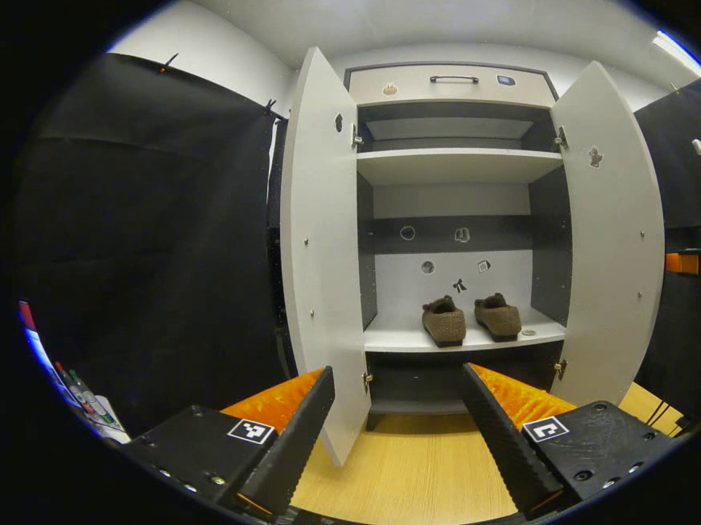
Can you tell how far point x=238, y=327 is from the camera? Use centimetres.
95.5 cm, roughly.
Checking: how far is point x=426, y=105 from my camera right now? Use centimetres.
Its depth is about 48.5 cm.
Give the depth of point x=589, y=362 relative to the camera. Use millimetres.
274 mm from the camera.
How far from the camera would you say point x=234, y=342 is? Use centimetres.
92.1 cm or so.
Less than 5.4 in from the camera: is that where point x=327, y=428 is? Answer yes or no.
No
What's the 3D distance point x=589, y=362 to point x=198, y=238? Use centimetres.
114.1 cm or so.
